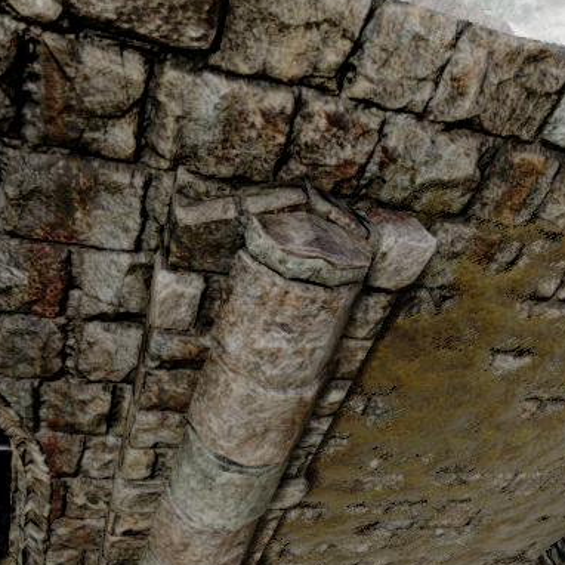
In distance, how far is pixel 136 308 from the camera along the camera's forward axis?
2526mm

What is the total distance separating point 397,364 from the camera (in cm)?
337

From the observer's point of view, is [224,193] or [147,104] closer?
[147,104]

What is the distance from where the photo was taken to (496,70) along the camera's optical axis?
2.27 m

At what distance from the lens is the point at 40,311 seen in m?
2.37

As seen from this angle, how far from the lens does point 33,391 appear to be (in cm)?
268

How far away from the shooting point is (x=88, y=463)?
10.5 ft

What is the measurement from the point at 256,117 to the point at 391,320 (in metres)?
1.63

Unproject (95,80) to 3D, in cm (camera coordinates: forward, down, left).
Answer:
(180, -82, 76)

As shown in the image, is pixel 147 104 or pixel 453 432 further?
pixel 453 432

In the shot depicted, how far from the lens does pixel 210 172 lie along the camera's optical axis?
2174 millimetres

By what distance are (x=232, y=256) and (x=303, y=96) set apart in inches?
31.1

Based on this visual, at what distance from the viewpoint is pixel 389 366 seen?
3.36 meters

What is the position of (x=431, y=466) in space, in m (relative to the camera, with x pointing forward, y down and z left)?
(4.32, 1.55, -1.24)

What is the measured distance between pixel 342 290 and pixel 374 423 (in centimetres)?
191

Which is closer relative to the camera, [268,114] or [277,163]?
[268,114]

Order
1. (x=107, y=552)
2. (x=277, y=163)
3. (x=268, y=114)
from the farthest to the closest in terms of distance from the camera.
(x=107, y=552), (x=277, y=163), (x=268, y=114)

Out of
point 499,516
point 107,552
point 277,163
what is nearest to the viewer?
point 277,163

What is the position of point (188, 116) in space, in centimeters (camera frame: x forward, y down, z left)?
(199, -73, 41)

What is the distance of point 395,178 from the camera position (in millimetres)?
2480

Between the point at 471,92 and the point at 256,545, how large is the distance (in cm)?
359

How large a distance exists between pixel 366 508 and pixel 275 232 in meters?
3.41

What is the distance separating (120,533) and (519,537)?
4.63m
